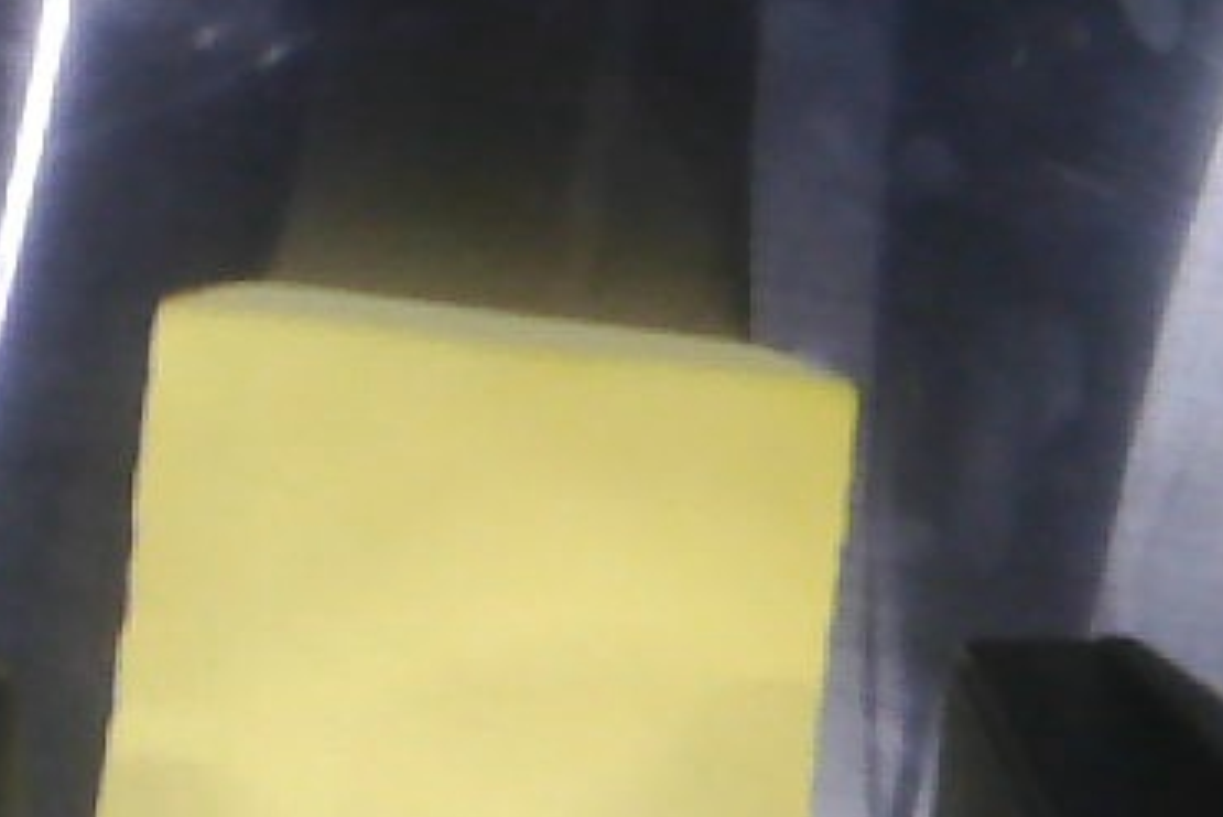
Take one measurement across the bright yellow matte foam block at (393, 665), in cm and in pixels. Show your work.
Actual size ≈ 5.8 cm
Edges: (126, 634), (815, 715)
Size in the image = √((815 − 126)² + (715 − 634)²) = 694 px
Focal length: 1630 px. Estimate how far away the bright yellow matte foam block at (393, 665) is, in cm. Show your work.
Distance = focal length × actual size / size in the image = 1630 × 5.8 / 694 = 13.6 cm
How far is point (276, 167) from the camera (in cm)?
19.7
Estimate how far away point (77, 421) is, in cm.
19.9
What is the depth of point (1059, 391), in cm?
19.7
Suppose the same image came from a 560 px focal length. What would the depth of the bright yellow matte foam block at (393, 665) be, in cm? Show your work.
Distance = focal length × actual size / size in the image = 560 × 5.8 / 694 = 4.7 cm
